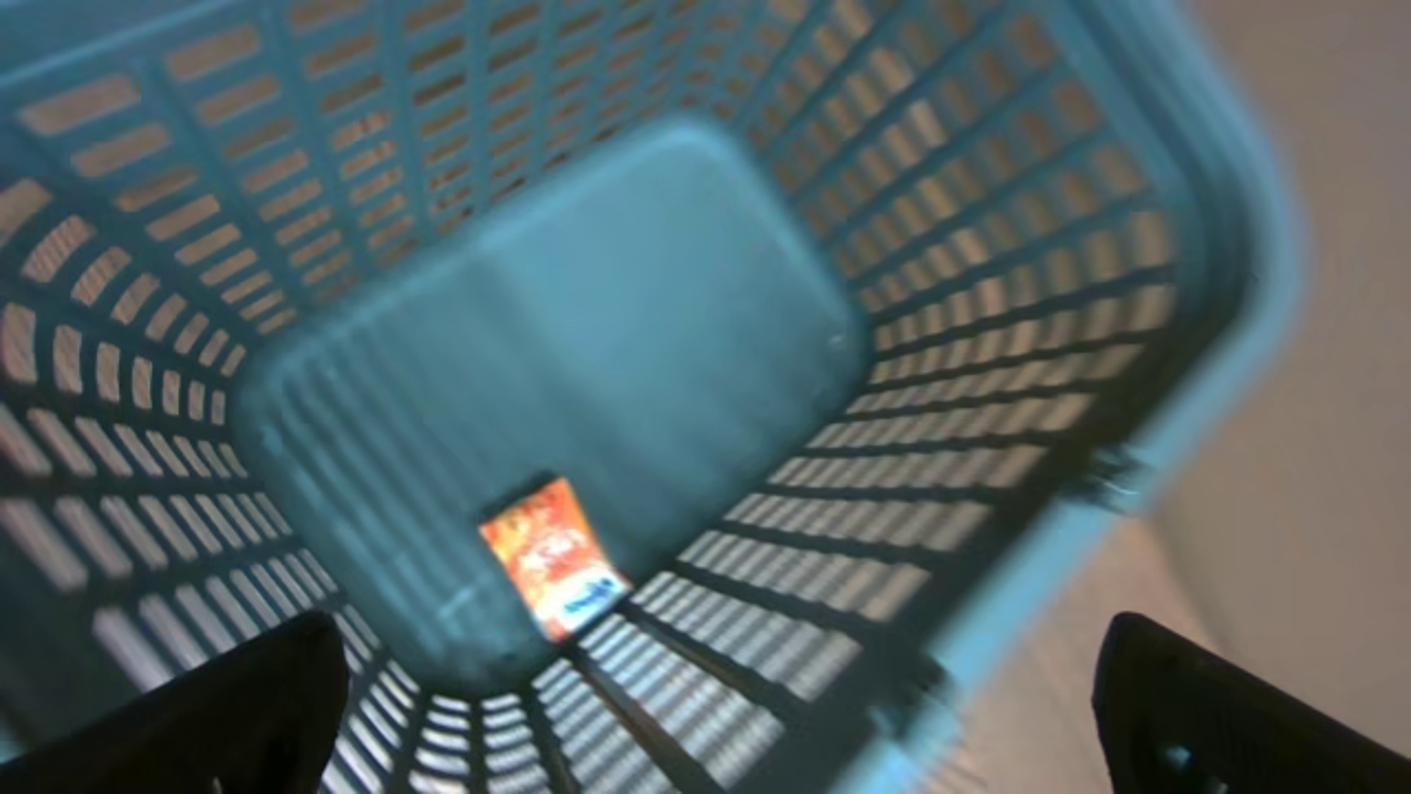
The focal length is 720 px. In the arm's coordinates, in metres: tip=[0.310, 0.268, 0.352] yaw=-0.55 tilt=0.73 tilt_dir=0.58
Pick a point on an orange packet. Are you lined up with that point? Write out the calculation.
Orange packet: pixel (541, 539)
Where the gripper would land if lowered straight down: (501, 564)
Offset right in the picture ≈ 0.020 m
Offset up in the picture ≈ 0.013 m
Picture right, in the arm's axes = (cos(yaw), sin(yaw)) = (cos(-0.55), sin(-0.55)) = (0.853, -0.523)
Picture up, in the arm's axes = (-sin(yaw), cos(yaw)) = (0.523, 0.853)
Move = offset right × picture right + offset up × picture up = 0.020 × (0.853, -0.523) + 0.013 × (0.523, 0.853) = (0.024, 0.001) m
Target = tip + move = (0.310, 0.268) + (0.024, 0.001) = (0.334, 0.269) m
Length of the move = √(0.024² + 0.001²) = 0.024 m
Lined up (within 0.02 m)? 0.024 ≥ 0.02, so no
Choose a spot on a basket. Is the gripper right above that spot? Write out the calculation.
Basket: pixel (810, 267)
Where the gripper would land if lowered straight down: (501, 564)
Offset right in the picture ≈ 0.196 m
Offset up in the picture ≈ 0.197 m
Picture right, in the arm's axes = (cos(yaw), sin(yaw)) = (cos(-0.55), sin(-0.55)) = (0.853, -0.523)
Picture up, in the arm's axes = (-sin(yaw), cos(yaw)) = (0.523, 0.853)
Move = offset right × picture right + offset up × picture up = 0.196 × (0.853, -0.523) + 0.197 × (0.523, 0.853) = (0.270, 0.066) m
Target = tip + move = (0.310, 0.268) + (0.270, 0.066) = (0.580, 0.334) m
Length of the move = √(0.270² + 0.066²) = 0.278 m
Lined up (within 0.02 m)? 0.278 ≥ 0.02, so no
